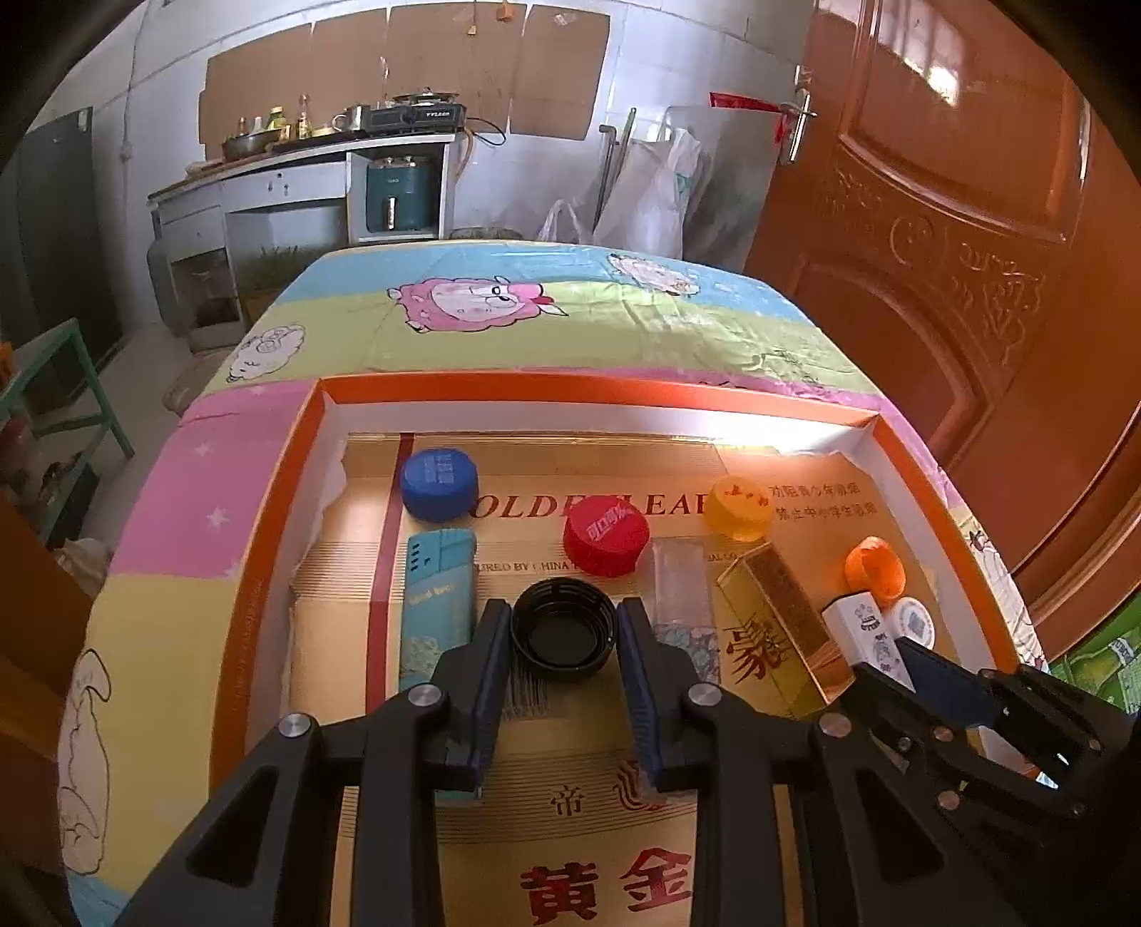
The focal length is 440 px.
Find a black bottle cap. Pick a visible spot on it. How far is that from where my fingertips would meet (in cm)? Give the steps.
Where the fingertips would meet: pixel (565, 612), depth ≈ 13.1 cm
Black bottle cap: pixel (564, 633), depth ≈ 12.6 cm
Forward = object depth - fingertip depth = 12.6 - 13.1 = -0.5 cm
Right of the fingertips ≈ 0.0 cm
Down from the fingertips ≈ 0.6 cm
Total distance = √(forward² + right² + down²) = √((-0.5)² + 0.0² + 0.6²) = 0.8 cm
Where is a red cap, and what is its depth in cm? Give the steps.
Pixel: (607, 535)
Opposite edges: (599, 577), (613, 495)
Apparent size = √((613 - 599)² + (577 - 495)²) = 83 px
Physical size ≈ 3.0 cm
Distance = focal length · physical size / apparent size = 440 · 3.0 / 83 = 15.9 cm
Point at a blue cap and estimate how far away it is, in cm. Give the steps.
Pixel: (437, 482)
Opposite edges: (400, 488), (478, 483)
Apparent size = √((478 - 400)² + (488 - 483)²) = 78 px
Physical size ≈ 2.9 cm
Distance = focal length · physical size / apparent size = 440 · 2.9 / 78 = 16.4 cm
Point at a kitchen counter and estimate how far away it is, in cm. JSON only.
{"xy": [307, 172], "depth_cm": 91.7}
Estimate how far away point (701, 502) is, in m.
0.182
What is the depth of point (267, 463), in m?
0.165
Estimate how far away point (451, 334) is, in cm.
25.7
